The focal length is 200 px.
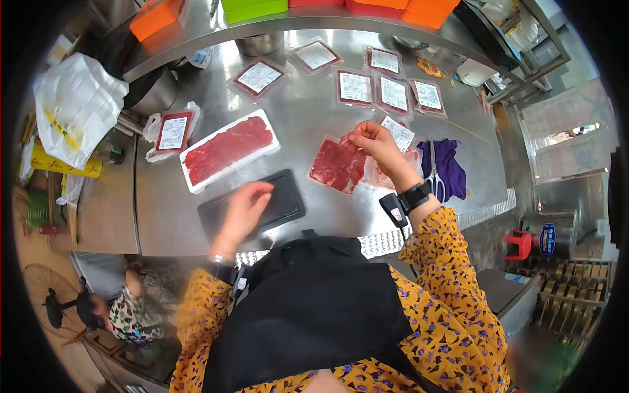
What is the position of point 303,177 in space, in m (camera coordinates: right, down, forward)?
(-0.041, -0.058, 0.531)

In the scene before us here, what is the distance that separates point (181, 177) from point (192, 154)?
7.7cm

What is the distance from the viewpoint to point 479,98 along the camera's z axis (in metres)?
0.648

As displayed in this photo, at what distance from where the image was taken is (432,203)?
327 mm

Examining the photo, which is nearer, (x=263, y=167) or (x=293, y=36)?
(x=263, y=167)

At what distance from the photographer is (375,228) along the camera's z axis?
1393 millimetres

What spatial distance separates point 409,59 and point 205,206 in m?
0.966

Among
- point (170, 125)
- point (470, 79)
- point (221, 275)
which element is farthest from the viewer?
point (470, 79)

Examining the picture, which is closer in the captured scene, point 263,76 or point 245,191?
point 245,191

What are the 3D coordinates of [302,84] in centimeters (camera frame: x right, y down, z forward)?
(-4.9, -34.6, 53.5)

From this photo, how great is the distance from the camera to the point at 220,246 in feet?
1.053

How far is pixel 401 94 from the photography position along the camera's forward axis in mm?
567

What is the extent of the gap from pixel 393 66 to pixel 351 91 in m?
0.226

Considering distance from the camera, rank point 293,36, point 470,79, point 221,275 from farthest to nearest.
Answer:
1. point 293,36
2. point 470,79
3. point 221,275

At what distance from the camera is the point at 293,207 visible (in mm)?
501

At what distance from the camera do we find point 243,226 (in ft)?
1.111

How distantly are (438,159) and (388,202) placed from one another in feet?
1.204

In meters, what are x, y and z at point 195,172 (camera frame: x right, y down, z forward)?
(-0.340, -0.073, 0.477)

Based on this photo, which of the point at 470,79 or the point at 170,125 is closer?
the point at 170,125

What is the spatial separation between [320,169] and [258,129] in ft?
0.662

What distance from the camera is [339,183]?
53.3 cm

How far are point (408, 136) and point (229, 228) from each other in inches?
20.54

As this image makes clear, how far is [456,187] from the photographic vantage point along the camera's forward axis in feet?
1.877
